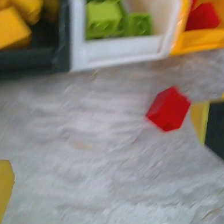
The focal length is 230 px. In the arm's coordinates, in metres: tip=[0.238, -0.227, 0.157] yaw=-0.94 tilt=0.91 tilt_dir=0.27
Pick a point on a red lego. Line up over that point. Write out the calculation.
Red lego: at (168, 109)
Going straight down, the gripper lands at: (63, 176)
Gap right in the image ≈ 0.102 m
Gap up in the image ≈ 0.070 m
Image right, in the arm's axes = (cos(yaw), sin(yaw)) = (cos(-0.94), sin(-0.94)) = (0.590, -0.808)
Image up, in the arm's axes = (-sin(yaw), cos(yaw)) = (0.808, 0.590)
Move = gap right × image right + gap up × image up = 0.102 × (0.590, -0.808) + 0.070 × (0.808, 0.590) = (0.117, -0.041) m
New position = tip + move = (0.238, -0.227) + (0.117, -0.041) = (0.355, -0.268) m
Distance to move = √(0.117² + (-0.041)²) = 0.124 m
Lined up to begin with (within 0.02 m)? 0.124 ≥ 0.02, so no
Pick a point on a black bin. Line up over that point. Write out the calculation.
Black bin: at (4, 55)
Going straight down, the gripper lands at: (63, 176)
Gap right in the image ≈ -0.065 m
Gap up in the image ≈ 0.092 m
Image right, in the arm's axes = (cos(yaw), sin(yaw)) = (cos(-0.94), sin(-0.94)) = (0.590, -0.808)
Image up, in the arm's axes = (-sin(yaw), cos(yaw)) = (0.808, 0.590)
Move = gap right × image right + gap up × image up = -0.065 × (0.590, -0.808) + 0.092 × (0.808, 0.590) = (0.036, 0.107) m
New position = tip + move = (0.238, -0.227) + (0.036, 0.107) = (0.274, -0.120) m
Distance to move = √(0.036² + 0.107²) = 0.113 m
Lined up to begin with (within 0.02 m)? 0.113 ≥ 0.02, so no
